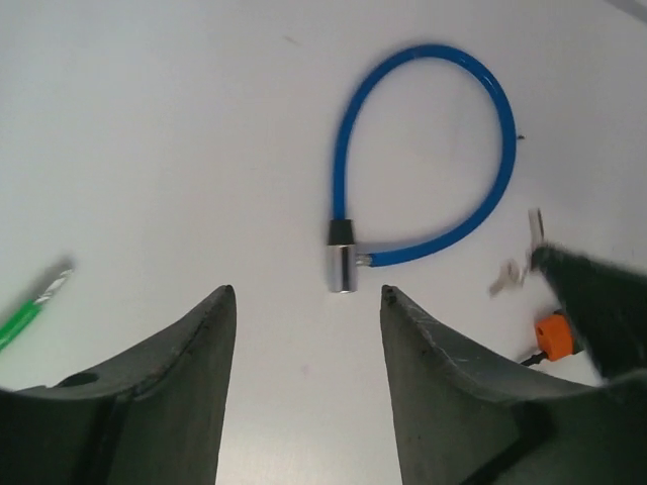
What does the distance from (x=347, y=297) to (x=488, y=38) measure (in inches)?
11.13

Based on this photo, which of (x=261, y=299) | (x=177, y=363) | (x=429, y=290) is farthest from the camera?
(x=429, y=290)

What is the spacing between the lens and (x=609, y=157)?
0.473 metres

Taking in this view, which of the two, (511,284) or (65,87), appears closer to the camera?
(65,87)

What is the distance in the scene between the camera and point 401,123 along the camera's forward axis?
0.389 metres

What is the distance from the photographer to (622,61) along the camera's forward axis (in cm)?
47.6

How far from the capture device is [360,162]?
37.7 cm

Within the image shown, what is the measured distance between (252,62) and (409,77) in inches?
5.61

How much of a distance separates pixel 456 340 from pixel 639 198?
1.683 ft

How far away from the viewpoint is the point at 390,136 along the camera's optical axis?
1.267 ft

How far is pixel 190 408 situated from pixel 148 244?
10.08 inches

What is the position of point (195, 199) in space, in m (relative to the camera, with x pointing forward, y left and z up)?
(0.332, 0.099, 0.033)

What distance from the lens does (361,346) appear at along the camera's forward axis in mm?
382

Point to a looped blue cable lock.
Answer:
(341, 152)

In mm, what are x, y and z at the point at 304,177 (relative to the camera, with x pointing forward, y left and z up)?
(361, 16, 54)

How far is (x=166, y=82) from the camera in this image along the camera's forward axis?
12.74 inches

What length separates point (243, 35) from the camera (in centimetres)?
34.2
